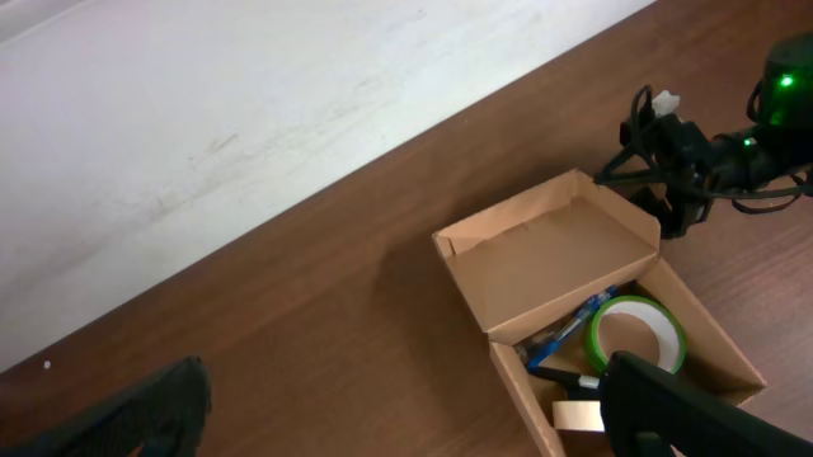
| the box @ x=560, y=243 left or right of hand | right |
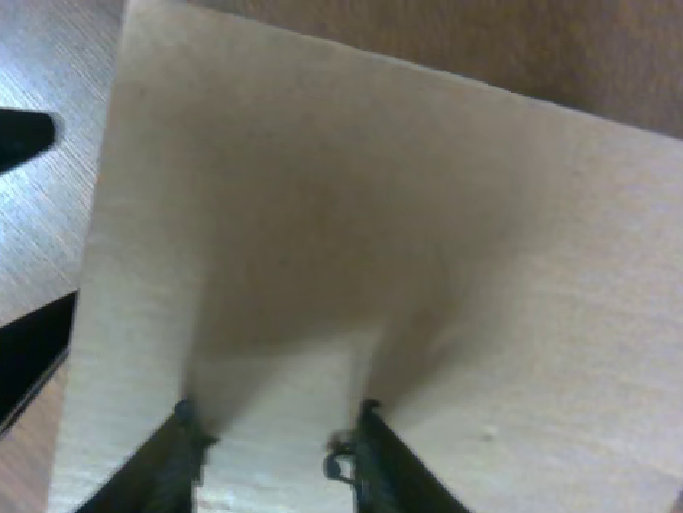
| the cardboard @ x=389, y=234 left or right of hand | right |
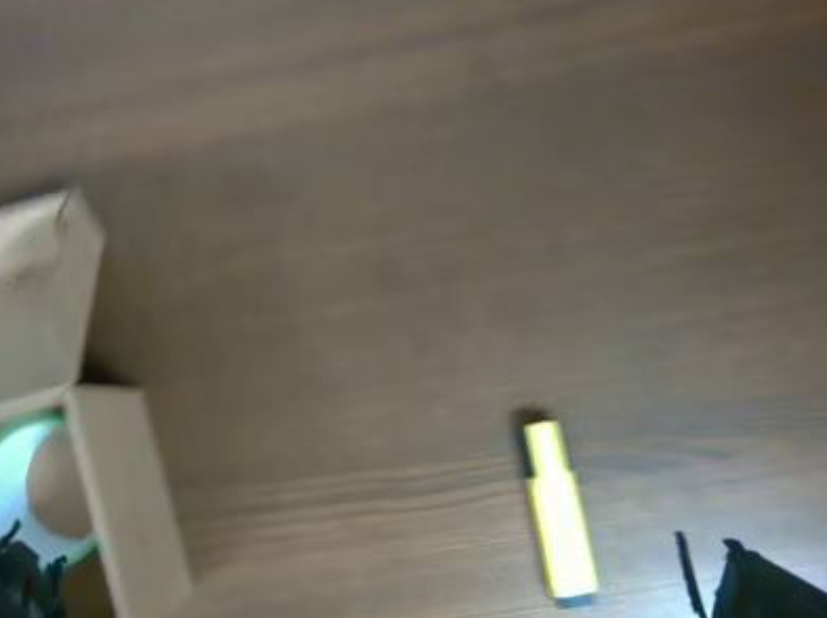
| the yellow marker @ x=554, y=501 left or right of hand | right |
